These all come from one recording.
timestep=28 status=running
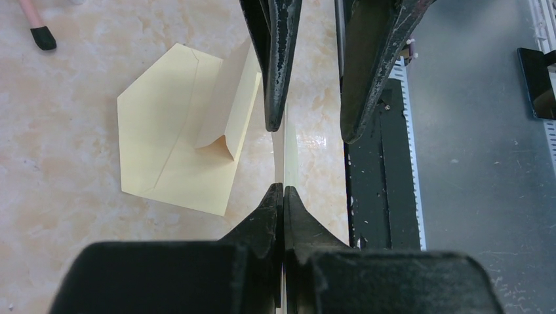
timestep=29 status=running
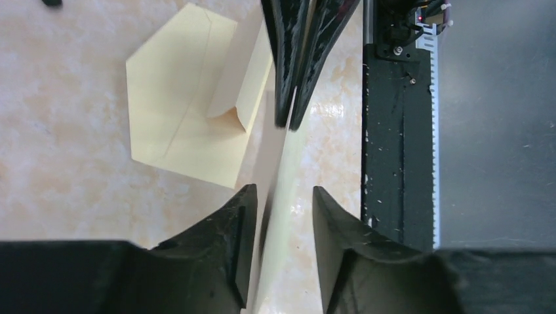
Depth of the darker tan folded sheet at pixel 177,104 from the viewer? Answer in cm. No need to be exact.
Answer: 36
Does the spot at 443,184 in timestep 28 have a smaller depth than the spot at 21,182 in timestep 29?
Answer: No.
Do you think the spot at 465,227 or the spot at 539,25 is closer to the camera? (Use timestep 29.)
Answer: spot at 465,227
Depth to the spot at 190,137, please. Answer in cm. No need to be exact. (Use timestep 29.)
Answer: 36
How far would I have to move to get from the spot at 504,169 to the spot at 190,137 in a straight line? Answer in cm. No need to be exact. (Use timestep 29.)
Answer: 51
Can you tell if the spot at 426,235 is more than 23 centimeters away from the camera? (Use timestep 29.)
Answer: Yes.
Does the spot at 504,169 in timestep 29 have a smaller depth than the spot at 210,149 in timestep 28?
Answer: No.
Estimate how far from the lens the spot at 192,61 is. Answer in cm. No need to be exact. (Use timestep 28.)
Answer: 40
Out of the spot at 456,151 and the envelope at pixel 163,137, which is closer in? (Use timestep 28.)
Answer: envelope at pixel 163,137
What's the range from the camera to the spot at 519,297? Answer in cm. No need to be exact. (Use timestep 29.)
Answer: 3
